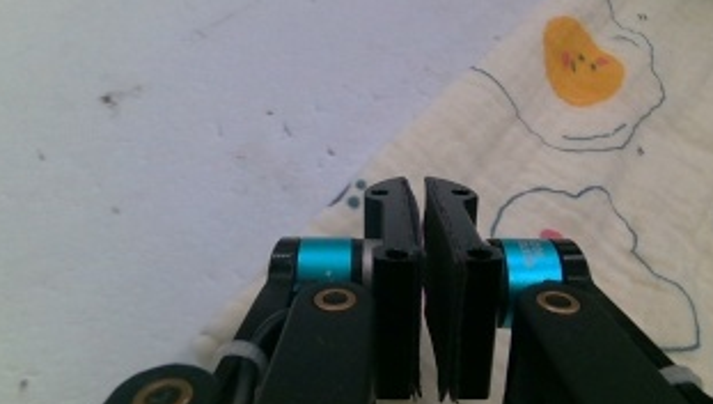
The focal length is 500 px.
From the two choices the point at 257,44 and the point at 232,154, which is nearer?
the point at 232,154

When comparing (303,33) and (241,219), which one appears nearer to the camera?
(241,219)

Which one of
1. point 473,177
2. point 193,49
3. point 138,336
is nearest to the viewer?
point 138,336

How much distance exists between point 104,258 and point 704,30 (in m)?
0.240

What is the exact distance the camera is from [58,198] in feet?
0.464

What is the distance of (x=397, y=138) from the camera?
0.486ft

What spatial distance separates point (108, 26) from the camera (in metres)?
0.183

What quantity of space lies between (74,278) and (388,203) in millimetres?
88

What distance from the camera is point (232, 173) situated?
14.9cm

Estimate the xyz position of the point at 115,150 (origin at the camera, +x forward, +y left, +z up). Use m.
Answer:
(0.152, 0.073, 0.016)

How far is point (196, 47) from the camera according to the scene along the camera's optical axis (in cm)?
17.9

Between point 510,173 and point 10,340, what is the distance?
0.141m

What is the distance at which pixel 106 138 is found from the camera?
154 millimetres

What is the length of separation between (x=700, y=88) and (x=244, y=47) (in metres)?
0.172

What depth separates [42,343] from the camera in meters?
0.119

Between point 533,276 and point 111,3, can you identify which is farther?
point 111,3

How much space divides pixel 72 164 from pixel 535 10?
177 millimetres

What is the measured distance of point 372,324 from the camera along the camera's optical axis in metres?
0.066

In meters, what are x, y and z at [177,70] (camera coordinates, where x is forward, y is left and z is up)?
(0.172, 0.062, 0.046)

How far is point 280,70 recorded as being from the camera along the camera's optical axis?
0.574 feet

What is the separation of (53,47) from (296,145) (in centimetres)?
9.6

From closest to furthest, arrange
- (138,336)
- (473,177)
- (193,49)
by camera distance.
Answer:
(138,336) < (473,177) < (193,49)

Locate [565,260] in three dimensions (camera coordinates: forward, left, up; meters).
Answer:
(0.079, -0.033, -0.009)
